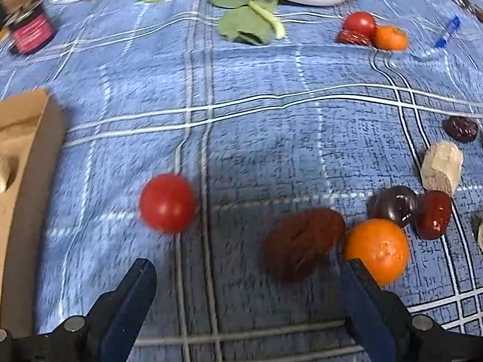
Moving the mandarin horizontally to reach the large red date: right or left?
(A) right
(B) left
(B) left
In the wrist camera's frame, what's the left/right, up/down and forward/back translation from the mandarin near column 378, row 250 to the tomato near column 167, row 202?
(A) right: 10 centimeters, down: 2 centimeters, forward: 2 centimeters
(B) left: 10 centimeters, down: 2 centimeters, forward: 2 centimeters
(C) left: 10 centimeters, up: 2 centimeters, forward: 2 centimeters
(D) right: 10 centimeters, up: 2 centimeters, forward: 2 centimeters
(C) left: 10 centimeters, up: 2 centimeters, forward: 2 centimeters
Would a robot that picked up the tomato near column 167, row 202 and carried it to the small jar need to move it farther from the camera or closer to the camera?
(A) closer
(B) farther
(B) farther
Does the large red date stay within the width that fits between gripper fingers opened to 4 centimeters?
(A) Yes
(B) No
(A) Yes
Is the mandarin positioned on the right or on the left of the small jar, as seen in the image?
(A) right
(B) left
(A) right
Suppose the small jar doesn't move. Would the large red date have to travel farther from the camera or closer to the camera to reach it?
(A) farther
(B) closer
(A) farther
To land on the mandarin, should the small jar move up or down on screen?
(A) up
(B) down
(B) down
